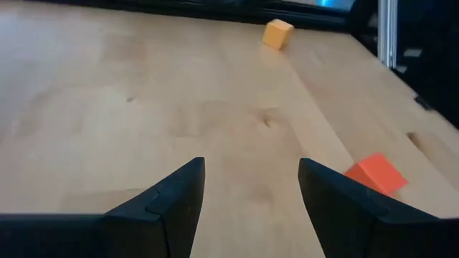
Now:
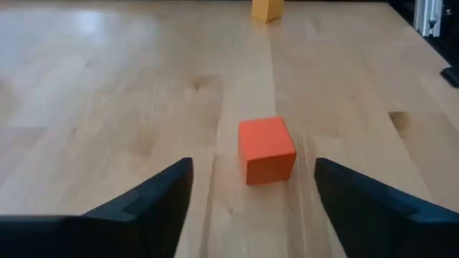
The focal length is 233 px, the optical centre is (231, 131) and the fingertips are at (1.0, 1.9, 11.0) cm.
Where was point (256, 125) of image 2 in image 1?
[373, 164]
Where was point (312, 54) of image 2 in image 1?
[330, 83]
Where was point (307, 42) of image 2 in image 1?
[320, 71]
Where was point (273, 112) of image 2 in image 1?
[340, 143]
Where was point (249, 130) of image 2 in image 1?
[372, 169]
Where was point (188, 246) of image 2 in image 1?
out of view
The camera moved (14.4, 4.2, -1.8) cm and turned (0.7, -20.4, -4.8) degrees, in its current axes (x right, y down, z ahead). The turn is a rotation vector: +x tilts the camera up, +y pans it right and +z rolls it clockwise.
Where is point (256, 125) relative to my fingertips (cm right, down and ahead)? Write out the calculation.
In image 1: (373, 164)
Lens distortion: small
Corrected for the turn = (373, 164) rotated by (-0.7, 20.4, 4.8) degrees = (522, 201)
Shift in x = 522 - 256 = 266 px
Pixels from centre = 522 - 231 = 291 px
Depth = (focal length * move right - pixels from centre * move ahead) / shift = (233 * 14.4 - 291 * (-1.8)) / 266 = (3355.2 - (-523.8)) / 266 = 3879 / 266 = 14.6 cm
Right of the camera = (x - centre x) * depth / focal length = (256 - 231) * 14.6 / 233 = 1.6 cm
Down from the camera = (y - centre y) * depth / focal length = (125 - 131) * 14.6 / 233 = -0.4 cm
From the fingertips = (right, down, depth) - fingertips = (1.6, -0.4, 14.6) - (1.0, 1.9, 11.0) = (0.6, -2.3, 3.6) cm
Is that point where the fingertips would close? no
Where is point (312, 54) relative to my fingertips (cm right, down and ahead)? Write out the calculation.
In image 1: (330, 83)
Lens distortion: small
Corrected for the turn = (330, 83) rotated by (-0.7, 20.4, 4.8) degrees = (456, 88)
Shift in x = 456 - 312 = 144 px
Pixels from centre = 456 - 231 = 225 px
Depth = (focal length * move right - pixels from centre * move ahead) / shift = (233 * 14.4 - 225 * (-1.8)) / 144 = (3355.2 - (-405)) / 144 = 3760.2 / 144 = 26.1 cm
Right of the camera = (x - centre x) * depth / focal length = (312 - 231) * 26.1 / 233 = 9.1 cm
Down from the camera = (y - centre y) * depth / focal length = (54 - 131) * 26.1 / 233 = -8.6 cm
From the fingertips = (right, down, depth) - fingertips = (9.1, -8.6, 26.1) - (1.0, 1.9, 11.0) = (8.1, -10.5, 15.1) cm
Is that point where the fingertips would close? no
